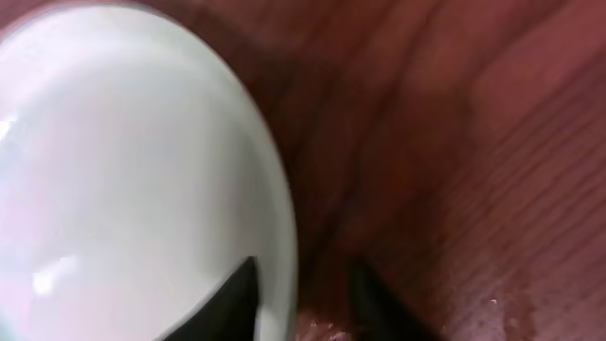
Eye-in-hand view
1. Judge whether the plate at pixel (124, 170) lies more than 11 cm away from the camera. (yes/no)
yes
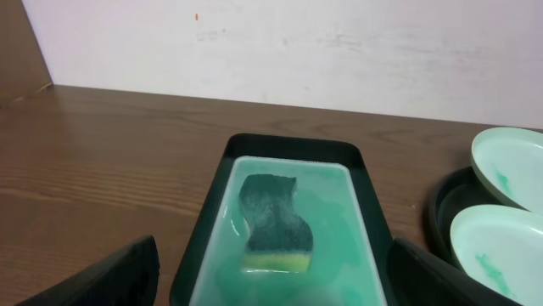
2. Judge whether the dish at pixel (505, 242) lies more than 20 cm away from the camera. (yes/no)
yes
